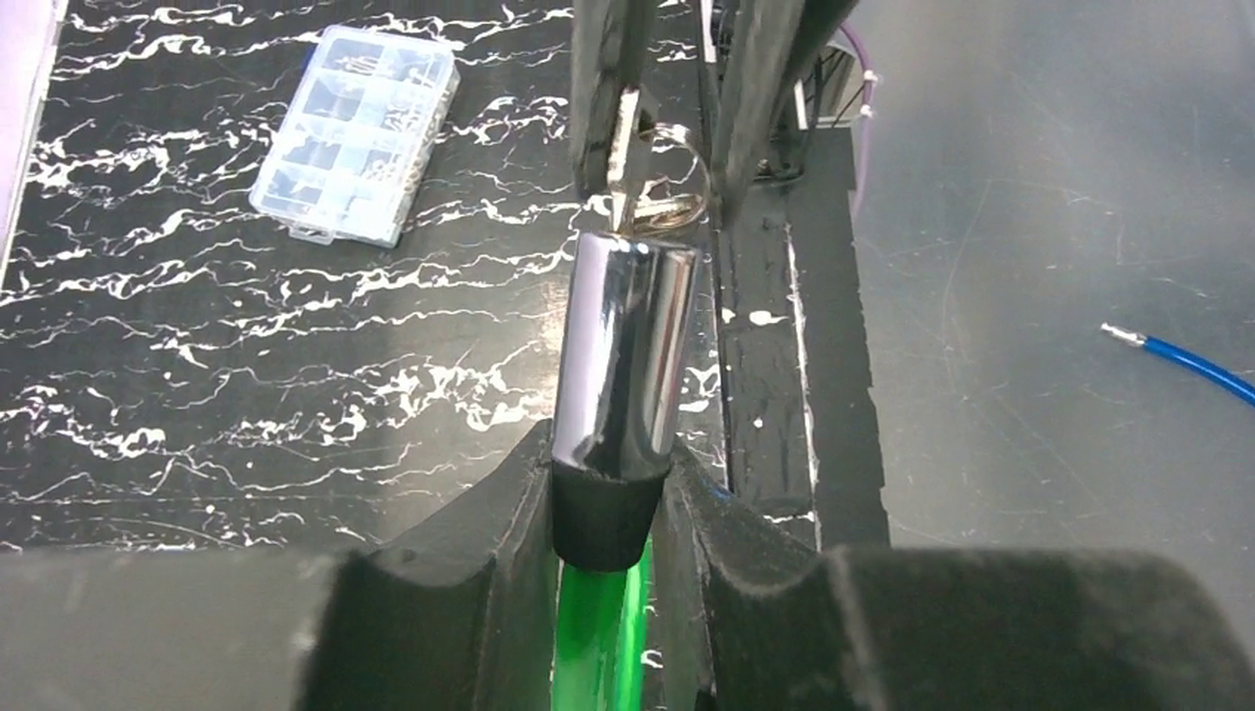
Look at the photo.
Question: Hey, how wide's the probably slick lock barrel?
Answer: My estimate is 2.1 centimeters.

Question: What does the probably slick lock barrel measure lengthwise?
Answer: It measures roughly 5.6 centimeters.

